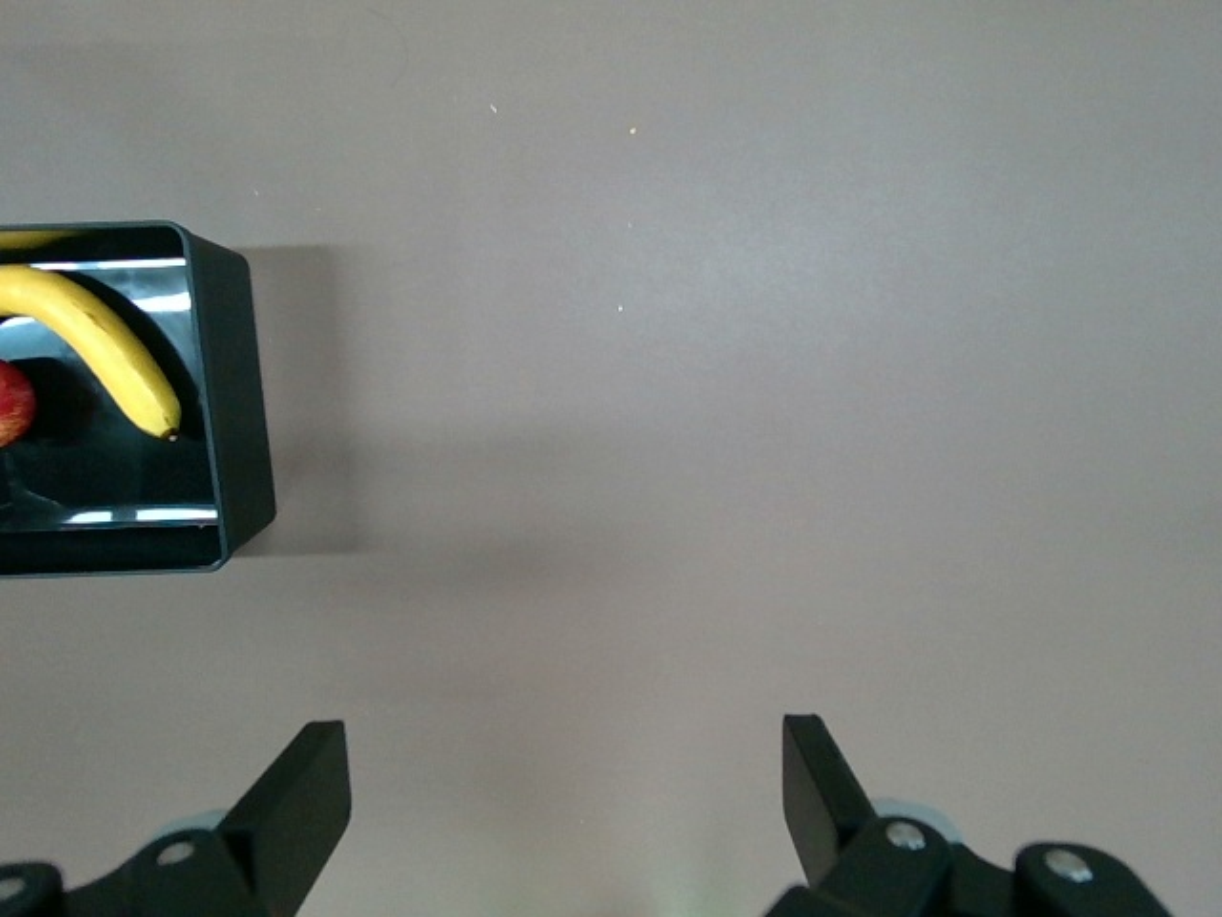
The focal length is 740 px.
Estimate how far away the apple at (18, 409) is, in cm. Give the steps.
True span: about 5.3 cm
Endpoints: (18, 369), (18, 438)
Apparent span = 438 - 369 = 69 px
Distance = focal length * true span / apparent span = 740 * 5.3 / 69 = 56.8 cm
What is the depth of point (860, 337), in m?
0.585
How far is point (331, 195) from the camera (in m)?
0.573
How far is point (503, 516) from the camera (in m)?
0.614
